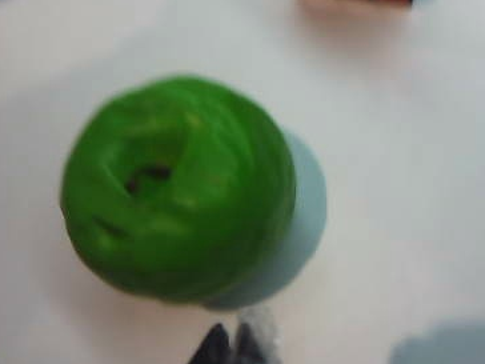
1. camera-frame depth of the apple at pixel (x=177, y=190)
18.8 cm
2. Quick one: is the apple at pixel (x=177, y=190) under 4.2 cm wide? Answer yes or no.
no
